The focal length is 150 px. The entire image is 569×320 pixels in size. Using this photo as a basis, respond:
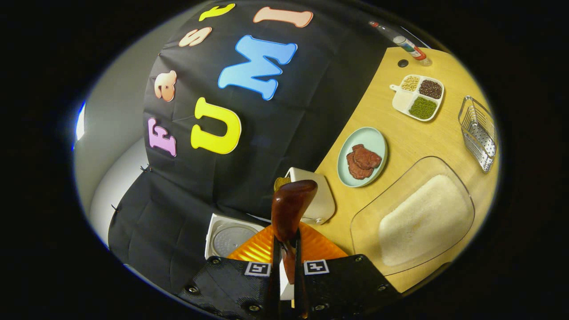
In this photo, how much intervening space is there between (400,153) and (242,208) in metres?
1.014

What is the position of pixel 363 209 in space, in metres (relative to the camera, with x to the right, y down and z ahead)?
(0.220, 0.150, 0.343)

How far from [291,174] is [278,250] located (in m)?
0.432

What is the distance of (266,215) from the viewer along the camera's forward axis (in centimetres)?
98.9

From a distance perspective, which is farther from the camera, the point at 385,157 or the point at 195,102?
the point at 195,102

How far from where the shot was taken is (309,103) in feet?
1.936

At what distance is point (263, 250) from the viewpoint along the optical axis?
84mm

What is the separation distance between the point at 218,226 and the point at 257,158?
1.545 feet

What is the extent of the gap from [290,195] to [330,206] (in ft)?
1.328

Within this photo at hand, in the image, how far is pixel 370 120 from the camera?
429 mm

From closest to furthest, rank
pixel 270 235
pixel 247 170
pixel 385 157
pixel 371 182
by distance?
pixel 270 235
pixel 385 157
pixel 371 182
pixel 247 170

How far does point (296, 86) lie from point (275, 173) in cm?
54.2

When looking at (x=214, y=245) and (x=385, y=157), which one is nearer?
(x=385, y=157)

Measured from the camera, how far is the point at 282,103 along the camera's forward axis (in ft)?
1.968

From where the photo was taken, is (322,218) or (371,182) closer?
(371,182)

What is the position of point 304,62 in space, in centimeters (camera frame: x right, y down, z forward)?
(7.7, -48.6, 46.7)

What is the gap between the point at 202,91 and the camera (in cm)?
56.1

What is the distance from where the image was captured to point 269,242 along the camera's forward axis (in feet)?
0.312

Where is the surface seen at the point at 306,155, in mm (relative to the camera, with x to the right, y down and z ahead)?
(108, -40, 756)

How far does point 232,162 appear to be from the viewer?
793mm

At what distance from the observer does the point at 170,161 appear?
31.73 inches

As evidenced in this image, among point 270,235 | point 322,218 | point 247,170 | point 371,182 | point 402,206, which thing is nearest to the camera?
point 270,235

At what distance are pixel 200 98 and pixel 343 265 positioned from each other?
2.771 feet
